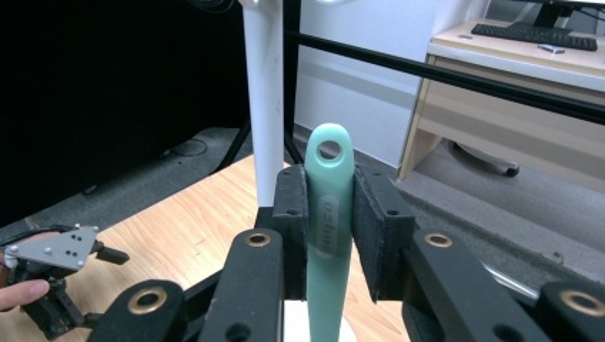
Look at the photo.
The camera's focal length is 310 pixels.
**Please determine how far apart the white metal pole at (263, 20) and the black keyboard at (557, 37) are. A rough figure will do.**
60 inches

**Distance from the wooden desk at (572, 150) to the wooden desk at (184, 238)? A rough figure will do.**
52 inches

